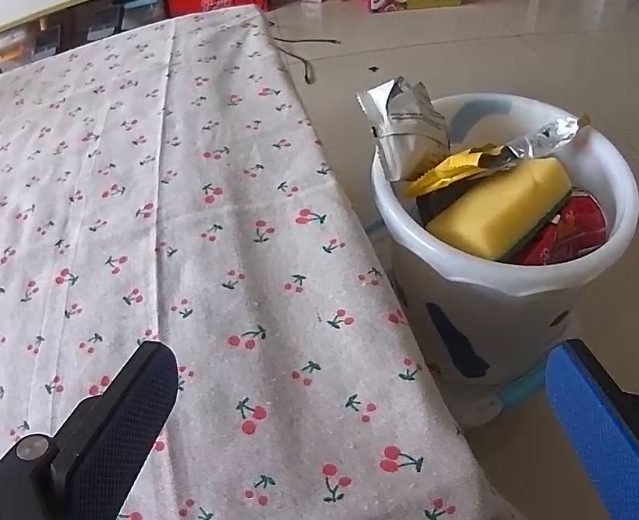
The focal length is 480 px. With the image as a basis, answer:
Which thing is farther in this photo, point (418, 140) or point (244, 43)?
point (244, 43)

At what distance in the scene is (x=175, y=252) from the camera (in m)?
0.28

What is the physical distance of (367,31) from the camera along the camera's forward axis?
43.84 inches

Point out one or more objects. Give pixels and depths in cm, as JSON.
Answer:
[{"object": "bin", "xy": [506, 281], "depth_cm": 25.4}]

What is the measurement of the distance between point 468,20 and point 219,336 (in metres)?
1.20

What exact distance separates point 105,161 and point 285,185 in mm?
150

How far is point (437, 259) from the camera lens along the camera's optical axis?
26.9 centimetres

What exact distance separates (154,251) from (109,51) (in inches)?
12.91

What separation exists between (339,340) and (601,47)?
1.22 m

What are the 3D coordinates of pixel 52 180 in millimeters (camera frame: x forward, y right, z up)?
(339, -213, 58)

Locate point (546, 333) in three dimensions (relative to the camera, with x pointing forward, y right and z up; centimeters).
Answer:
(33.9, 17.2, -6.0)

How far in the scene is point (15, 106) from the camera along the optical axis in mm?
431

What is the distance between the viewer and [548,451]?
1.559 feet

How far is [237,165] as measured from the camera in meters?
0.33

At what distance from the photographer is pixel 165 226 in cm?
29.0

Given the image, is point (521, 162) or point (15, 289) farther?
point (521, 162)

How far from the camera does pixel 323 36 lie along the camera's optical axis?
1.11 m

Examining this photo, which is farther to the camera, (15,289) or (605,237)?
(605,237)
